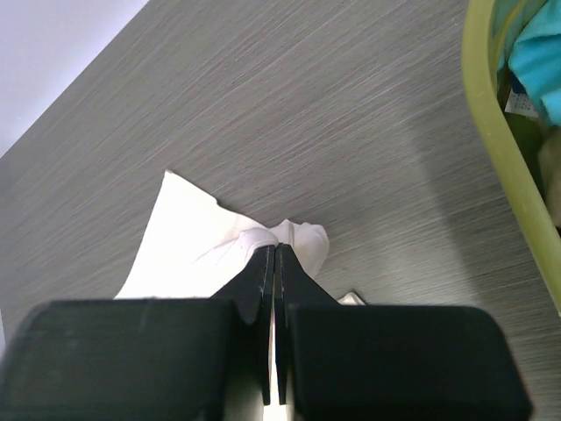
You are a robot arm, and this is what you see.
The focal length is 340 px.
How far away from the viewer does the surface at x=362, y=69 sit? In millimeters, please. 320
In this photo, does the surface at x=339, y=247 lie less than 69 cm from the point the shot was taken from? yes
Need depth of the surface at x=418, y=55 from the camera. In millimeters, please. 295
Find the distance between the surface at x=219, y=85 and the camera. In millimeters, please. 410
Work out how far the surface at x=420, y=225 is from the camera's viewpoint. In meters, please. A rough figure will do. 0.29
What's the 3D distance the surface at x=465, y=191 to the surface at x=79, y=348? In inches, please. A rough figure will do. 12
